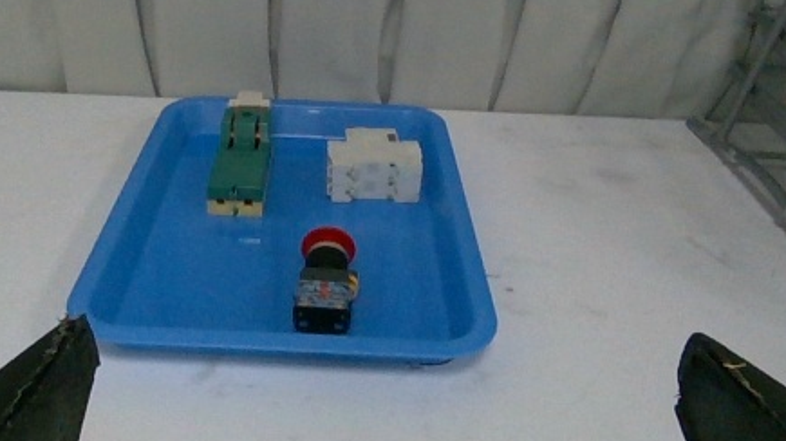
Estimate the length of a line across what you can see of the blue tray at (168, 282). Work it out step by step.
Actual size ≈ 26.0 cm
Edges: (110, 218), (474, 236)
Size in the image = √((474 - 110)² + (236 - 218)²) = 364 px
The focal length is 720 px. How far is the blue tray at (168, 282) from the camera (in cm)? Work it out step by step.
Distance from the camera = focal length · actual size / size in the image = 720 · 26.0 / 364 = 51.4 cm
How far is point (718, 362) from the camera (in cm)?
9.2
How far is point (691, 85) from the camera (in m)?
0.729
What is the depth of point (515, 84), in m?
0.738
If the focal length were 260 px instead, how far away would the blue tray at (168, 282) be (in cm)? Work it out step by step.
Distance from the camera = focal length · actual size / size in the image = 260 · 26.0 / 364 = 18.6 cm
